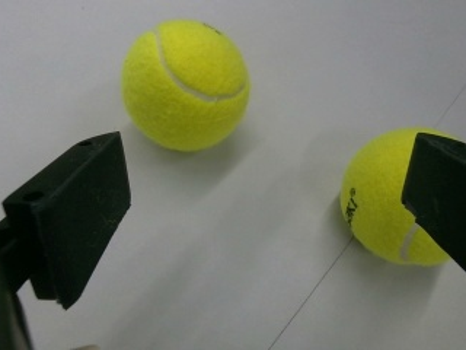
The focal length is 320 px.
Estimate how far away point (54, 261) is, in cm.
6.5
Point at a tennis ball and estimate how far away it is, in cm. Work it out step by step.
Pixel: (185, 73)
Endpoints: (186, 21), (186, 150)
Size in the image = 150 − 21 = 129 px
Physical size ≈ 6.1 cm
Depth = focal length × physical size / size in the image = 320 × 6.1 / 129 = 15.1 cm
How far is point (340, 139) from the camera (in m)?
0.210
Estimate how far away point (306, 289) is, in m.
0.158
